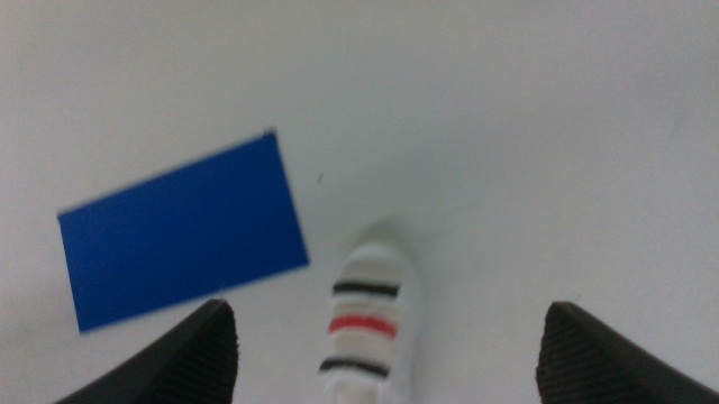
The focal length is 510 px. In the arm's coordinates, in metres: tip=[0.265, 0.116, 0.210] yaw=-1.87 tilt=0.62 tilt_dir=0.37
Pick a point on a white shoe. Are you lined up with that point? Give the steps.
White shoe: at (371, 320)
Spot straight below the gripper: (506, 292)
Gap right in the image ≈ -0.065 m
Gap up in the image ≈ -0.015 m
Image right, in the arm's axes = (cos(yaw), sin(yaw)) = (cos(-1.87), sin(-1.87)) = (-0.295, -0.956)
Image up, in the arm's axes = (-sin(yaw), cos(yaw)) = (0.956, -0.295)
Move = gap right × image right + gap up × image up = -0.065 × (-0.295, -0.956) + (-0.015) × (0.956, -0.295) = (0.005, 0.067) m
New position = tip + move = (0.265, 0.116) + (0.005, 0.067) = (0.270, 0.183) m
Length of the move = √(0.005² + 0.067²) = 0.067 m
Lined up (within 0.02 m)? 0.067 ≥ 0.02, so no
